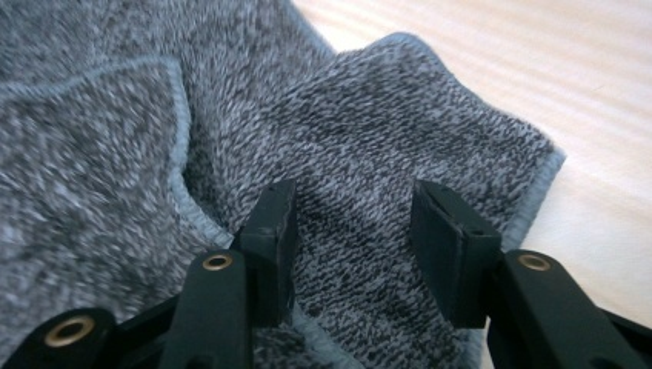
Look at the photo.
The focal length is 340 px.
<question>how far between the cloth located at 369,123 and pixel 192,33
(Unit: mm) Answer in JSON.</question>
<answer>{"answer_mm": 86}</answer>
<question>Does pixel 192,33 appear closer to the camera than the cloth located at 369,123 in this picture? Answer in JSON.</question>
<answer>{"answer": false}</answer>
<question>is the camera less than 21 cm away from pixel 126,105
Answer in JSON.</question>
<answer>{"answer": true}</answer>
